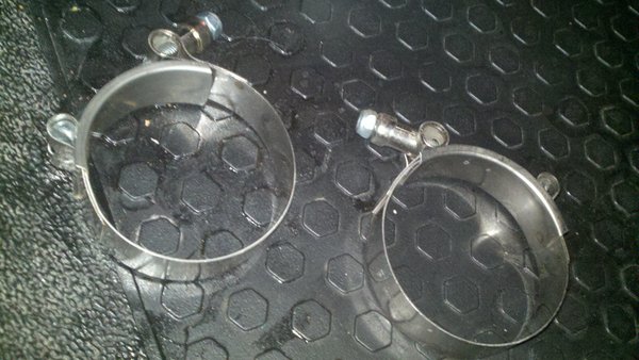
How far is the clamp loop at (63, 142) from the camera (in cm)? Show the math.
Edges: (63, 113), (60, 168)
Real size ~ 2.2 cm
Size in pixels = sqrt((63 - 60)**2 + (168 - 113)**2) = 55 px
Focal length ~ 640 px
Distance = focal length * real size / size in pixels = 640 * 2.2 / 55 = 25.6 cm
